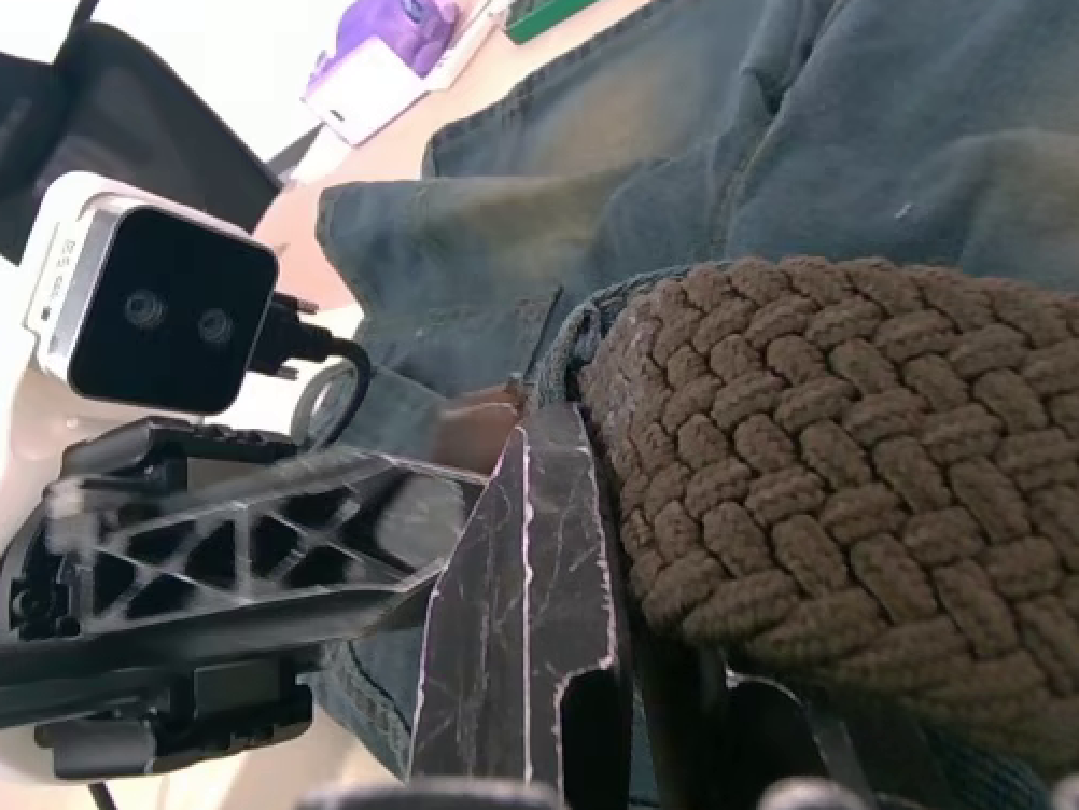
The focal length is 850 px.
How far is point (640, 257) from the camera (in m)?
0.28
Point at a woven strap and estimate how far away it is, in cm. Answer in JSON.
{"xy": [944, 492], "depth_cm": 6.0}
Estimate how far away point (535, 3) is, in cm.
51.4
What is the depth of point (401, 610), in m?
0.14
